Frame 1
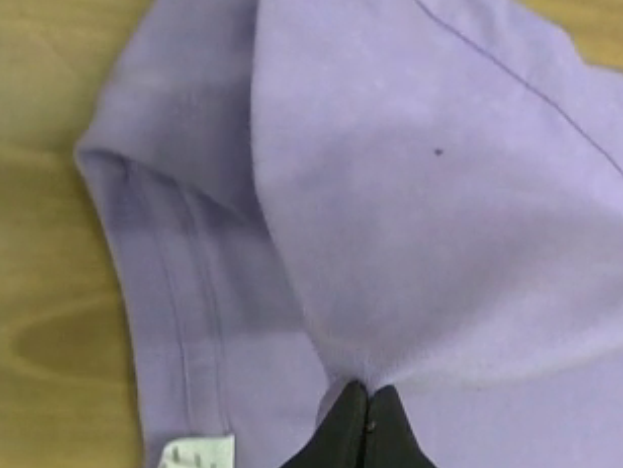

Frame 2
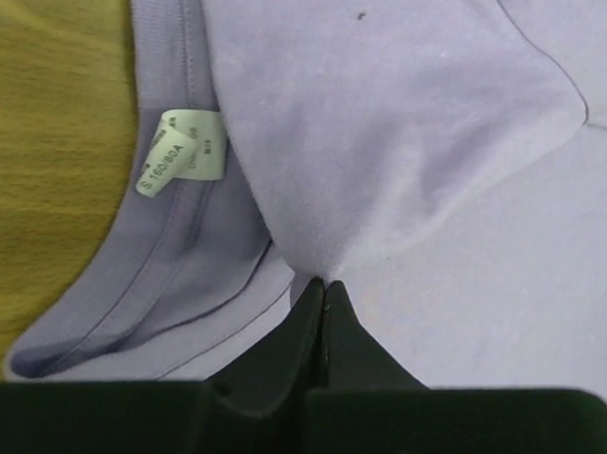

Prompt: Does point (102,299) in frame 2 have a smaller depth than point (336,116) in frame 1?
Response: Yes

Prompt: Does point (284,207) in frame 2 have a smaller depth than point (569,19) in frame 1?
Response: Yes

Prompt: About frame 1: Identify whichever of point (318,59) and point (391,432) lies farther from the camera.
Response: Point (318,59)

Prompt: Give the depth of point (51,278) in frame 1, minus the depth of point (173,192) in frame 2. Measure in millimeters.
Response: 58 mm

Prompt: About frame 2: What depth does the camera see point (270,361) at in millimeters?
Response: 88 mm

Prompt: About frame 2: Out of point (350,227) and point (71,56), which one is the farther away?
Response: Point (350,227)

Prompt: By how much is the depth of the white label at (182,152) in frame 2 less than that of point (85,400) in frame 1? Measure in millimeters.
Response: 72 mm

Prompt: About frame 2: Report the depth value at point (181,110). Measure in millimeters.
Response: 172 mm

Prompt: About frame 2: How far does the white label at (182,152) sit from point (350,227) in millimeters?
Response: 64 mm

